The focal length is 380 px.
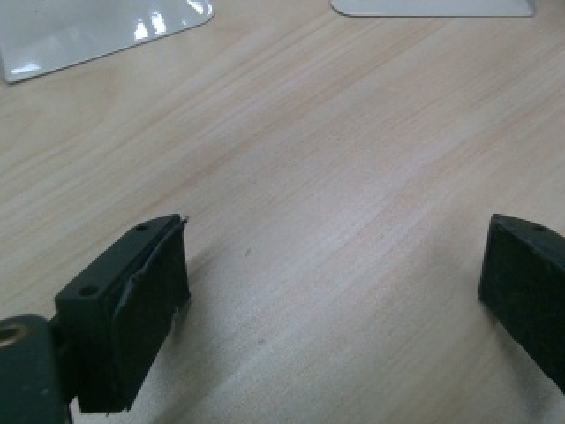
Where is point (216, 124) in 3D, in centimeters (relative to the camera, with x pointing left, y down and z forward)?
(2.3, -3.0, 13.4)

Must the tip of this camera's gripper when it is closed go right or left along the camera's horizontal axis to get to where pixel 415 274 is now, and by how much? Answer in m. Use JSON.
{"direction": "right", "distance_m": 0.024}

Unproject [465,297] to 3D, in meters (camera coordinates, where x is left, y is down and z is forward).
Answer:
(-0.050, 0.024, 0.103)

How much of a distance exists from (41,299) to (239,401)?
6.1 centimetres

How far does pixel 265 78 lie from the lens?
0.474ft

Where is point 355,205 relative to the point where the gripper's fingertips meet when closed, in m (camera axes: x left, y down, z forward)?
(-0.009, -0.009, 0.005)

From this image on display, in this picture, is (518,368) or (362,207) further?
(362,207)

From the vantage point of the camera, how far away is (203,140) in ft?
0.430

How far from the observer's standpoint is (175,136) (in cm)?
13.2

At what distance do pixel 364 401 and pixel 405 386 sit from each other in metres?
0.011

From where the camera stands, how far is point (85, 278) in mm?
65

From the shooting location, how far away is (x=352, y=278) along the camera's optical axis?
107 mm

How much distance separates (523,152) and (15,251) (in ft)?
0.533

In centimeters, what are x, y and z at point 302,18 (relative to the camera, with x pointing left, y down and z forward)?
(-0.9, -8.1, 16.0)

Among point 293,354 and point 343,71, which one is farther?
point 343,71

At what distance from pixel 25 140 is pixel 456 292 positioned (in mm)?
145

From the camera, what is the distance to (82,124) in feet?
0.443

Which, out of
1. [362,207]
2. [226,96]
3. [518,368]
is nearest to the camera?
[518,368]

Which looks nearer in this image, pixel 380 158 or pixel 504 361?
pixel 504 361

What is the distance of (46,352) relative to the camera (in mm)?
53

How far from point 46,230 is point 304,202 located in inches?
3.06

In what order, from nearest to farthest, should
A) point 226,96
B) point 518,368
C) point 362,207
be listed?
point 518,368, point 362,207, point 226,96

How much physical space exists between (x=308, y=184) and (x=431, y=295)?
49 mm

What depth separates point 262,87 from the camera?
0.143 meters

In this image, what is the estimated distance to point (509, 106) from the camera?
13.6cm

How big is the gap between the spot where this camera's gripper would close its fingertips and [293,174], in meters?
0.025

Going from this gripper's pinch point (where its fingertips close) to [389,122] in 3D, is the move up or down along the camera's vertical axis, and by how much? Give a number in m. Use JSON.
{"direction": "up", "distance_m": 0.039}
